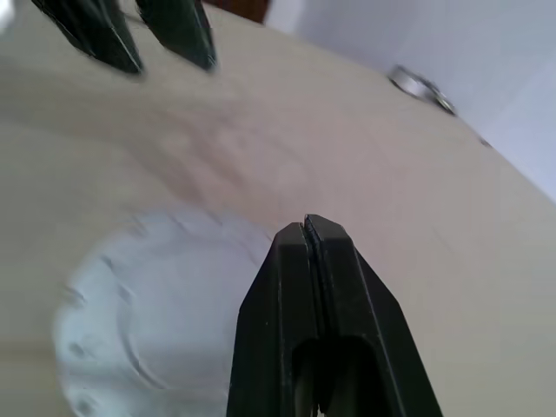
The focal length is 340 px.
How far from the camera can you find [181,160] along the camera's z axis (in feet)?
0.751

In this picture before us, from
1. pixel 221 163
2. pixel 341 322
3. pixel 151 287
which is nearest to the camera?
pixel 341 322

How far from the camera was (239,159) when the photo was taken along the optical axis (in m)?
0.258

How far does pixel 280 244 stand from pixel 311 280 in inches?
0.46

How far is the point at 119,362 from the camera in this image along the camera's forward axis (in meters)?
0.094

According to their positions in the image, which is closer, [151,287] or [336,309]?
[336,309]

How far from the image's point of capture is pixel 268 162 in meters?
0.272

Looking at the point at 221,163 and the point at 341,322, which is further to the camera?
the point at 221,163

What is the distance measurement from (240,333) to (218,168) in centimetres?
18.6

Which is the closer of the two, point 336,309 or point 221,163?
point 336,309

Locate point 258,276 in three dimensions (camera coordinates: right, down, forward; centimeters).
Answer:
(-0.3, 1.5, 7.4)

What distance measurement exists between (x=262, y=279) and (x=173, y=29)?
0.390 feet

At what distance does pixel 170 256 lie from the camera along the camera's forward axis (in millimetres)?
112

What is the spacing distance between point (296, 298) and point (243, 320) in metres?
0.011

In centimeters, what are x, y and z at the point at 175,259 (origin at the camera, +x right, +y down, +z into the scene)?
(-3.2, 1.7, 11.2)

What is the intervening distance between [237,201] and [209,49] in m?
0.100

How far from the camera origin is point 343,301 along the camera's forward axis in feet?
0.201

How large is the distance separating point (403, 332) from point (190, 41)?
0.452 ft

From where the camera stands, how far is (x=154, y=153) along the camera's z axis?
0.734 feet

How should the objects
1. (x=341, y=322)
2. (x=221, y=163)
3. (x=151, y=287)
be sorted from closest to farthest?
(x=341, y=322)
(x=151, y=287)
(x=221, y=163)

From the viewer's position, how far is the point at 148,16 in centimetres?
13.6

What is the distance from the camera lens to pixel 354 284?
65 millimetres

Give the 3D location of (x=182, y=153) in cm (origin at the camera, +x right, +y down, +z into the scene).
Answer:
(-6.2, -3.7, 23.5)
